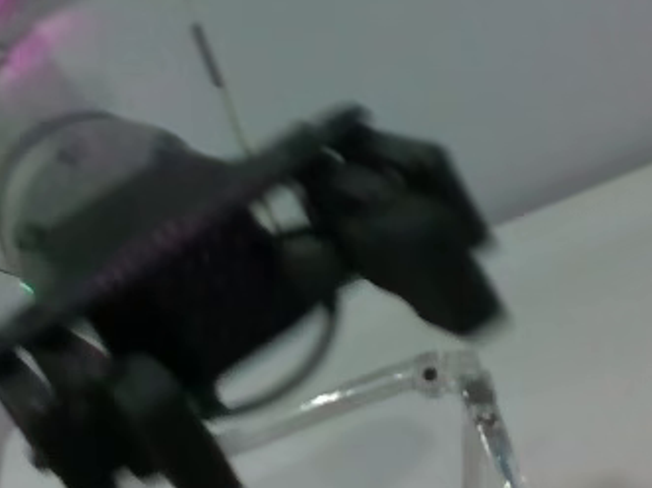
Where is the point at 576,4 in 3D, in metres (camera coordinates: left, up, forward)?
(-0.169, 0.163, 0.827)

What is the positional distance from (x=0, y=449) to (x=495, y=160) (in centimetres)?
40.0

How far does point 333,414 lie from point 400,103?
0.819 ft

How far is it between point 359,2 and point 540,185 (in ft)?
0.65

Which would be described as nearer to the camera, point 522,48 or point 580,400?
point 580,400

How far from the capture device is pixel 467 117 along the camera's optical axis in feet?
2.74

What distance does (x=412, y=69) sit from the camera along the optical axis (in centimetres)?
80.9

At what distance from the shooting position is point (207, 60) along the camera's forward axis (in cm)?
76.4

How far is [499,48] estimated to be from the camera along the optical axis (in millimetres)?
822

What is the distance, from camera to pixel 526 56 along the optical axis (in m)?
0.83

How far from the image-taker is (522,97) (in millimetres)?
842

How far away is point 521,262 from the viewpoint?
2.628 feet

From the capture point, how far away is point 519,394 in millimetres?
655

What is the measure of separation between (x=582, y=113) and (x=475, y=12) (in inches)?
4.51

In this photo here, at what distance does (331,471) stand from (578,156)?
13.64 inches

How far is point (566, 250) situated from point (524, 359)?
0.14 metres

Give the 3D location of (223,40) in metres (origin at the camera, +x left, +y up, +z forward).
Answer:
(0.066, 0.132, 0.761)

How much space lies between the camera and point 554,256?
2.604ft

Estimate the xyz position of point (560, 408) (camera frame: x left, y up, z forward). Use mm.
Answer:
(-119, -84, 632)
